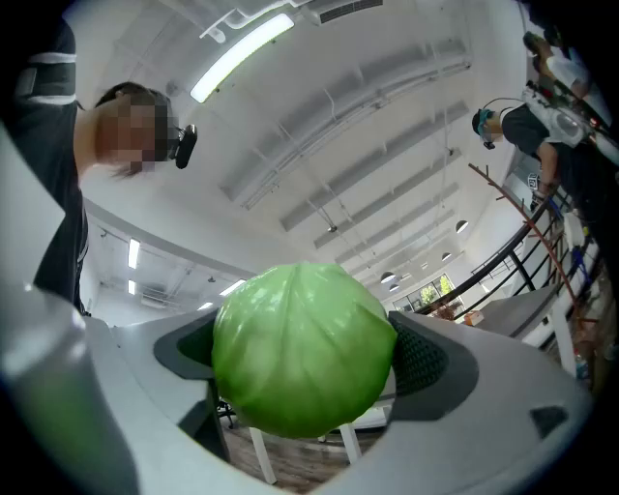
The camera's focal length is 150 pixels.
From the camera's viewpoint, is pixel (232, 286) closer in than pixel (336, 252)? (Y/N)
Answer:
Y
Which is at a greater distance from the camera, pixel (265, 173) or pixel (432, 202)?
Answer:
Pixel (432, 202)
Depth of pixel (196, 234) from the viewer?
Answer:
Roughly 162 centimetres
distance from camera to pixel (340, 225)?
Answer:
Roughly 428 centimetres
